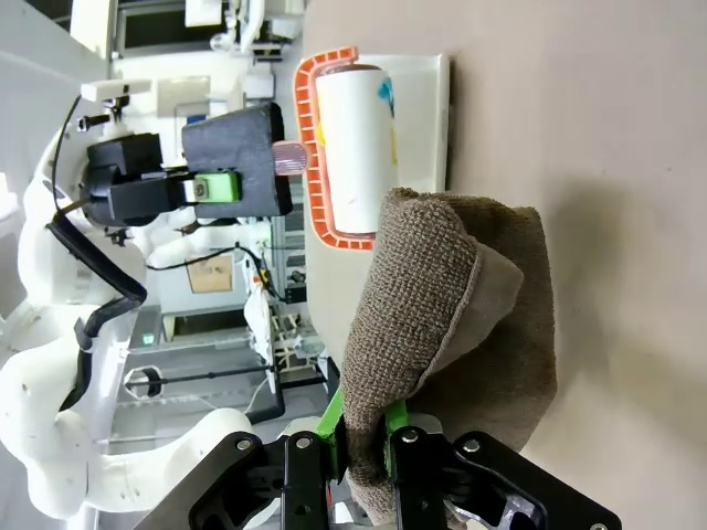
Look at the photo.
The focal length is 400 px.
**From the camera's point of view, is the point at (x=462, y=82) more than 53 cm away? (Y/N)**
N.

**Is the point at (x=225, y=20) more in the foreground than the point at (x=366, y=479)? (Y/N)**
N.

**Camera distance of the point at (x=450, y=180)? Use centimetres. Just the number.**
29.2

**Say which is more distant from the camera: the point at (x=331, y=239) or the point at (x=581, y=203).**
point at (x=331, y=239)

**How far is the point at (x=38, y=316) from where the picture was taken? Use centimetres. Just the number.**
248.2

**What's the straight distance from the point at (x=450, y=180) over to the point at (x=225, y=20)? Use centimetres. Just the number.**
479.6

